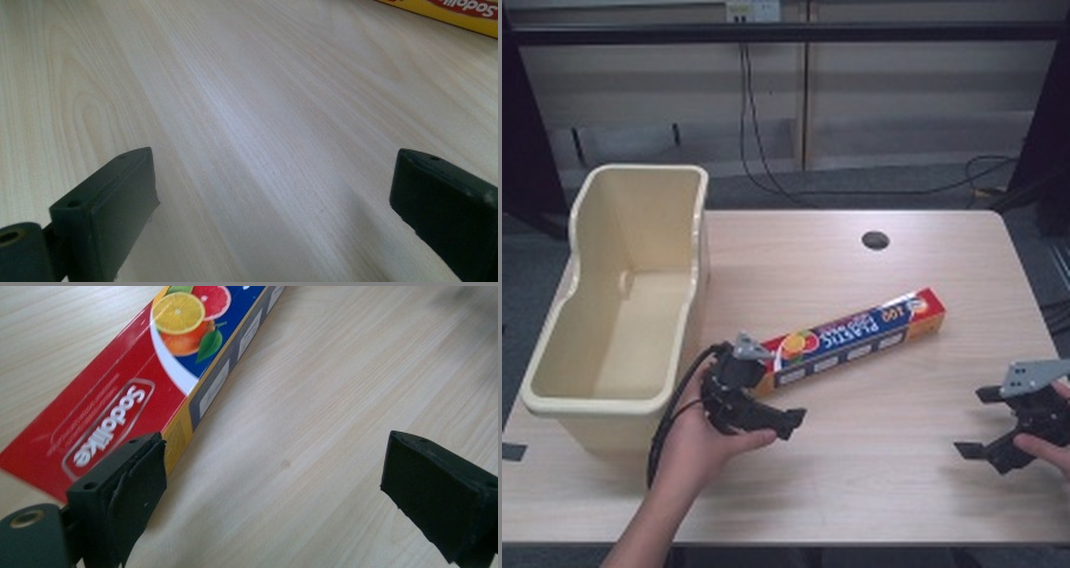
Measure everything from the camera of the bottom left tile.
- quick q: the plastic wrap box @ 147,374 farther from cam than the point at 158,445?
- Yes.
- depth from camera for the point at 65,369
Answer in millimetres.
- 179 millimetres.
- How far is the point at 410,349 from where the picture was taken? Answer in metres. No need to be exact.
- 0.24 metres.
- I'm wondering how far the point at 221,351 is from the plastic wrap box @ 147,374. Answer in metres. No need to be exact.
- 0.04 metres.
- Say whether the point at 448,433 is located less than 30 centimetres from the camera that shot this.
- Yes.
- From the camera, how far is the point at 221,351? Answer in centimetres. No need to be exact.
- 14 centimetres.
